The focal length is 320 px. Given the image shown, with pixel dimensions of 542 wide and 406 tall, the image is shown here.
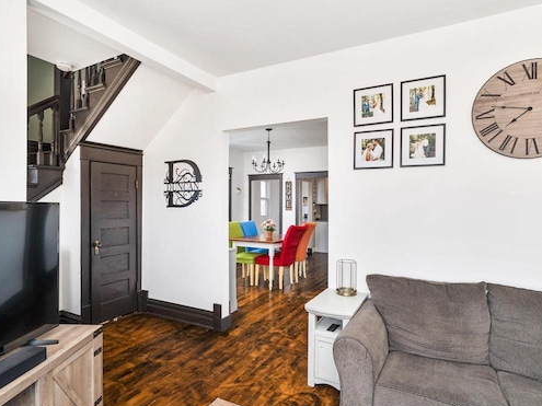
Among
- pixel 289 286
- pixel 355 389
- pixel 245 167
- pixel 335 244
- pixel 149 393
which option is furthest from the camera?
pixel 245 167

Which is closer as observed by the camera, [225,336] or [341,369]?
[341,369]

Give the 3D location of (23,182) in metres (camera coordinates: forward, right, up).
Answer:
(1.87, -1.44, 0.12)

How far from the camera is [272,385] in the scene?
2392 millimetres

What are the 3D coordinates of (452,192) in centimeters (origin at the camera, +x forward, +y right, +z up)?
(244, 137, 8)

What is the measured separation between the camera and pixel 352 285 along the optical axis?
8.91 ft

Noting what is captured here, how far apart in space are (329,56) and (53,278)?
8.84ft

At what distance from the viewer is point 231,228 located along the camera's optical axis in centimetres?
574

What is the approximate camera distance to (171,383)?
243 centimetres

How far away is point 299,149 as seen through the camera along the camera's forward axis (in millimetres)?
7576

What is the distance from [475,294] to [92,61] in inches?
152

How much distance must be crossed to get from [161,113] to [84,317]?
7.81ft

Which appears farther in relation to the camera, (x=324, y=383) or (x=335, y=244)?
(x=335, y=244)

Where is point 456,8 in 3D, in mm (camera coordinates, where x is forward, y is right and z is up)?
(2249, 1273, 1340)

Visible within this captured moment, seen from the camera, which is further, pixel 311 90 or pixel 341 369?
pixel 311 90

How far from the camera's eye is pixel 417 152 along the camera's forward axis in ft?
8.38

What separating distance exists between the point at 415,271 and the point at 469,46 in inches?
68.2

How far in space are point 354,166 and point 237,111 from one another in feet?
4.54

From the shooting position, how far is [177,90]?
3.56m

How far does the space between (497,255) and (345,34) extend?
2015mm

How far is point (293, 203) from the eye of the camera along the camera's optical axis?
25.3 ft

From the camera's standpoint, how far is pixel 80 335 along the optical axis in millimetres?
1776

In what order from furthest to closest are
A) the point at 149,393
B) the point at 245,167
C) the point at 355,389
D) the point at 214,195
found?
the point at 245,167 > the point at 214,195 > the point at 149,393 > the point at 355,389
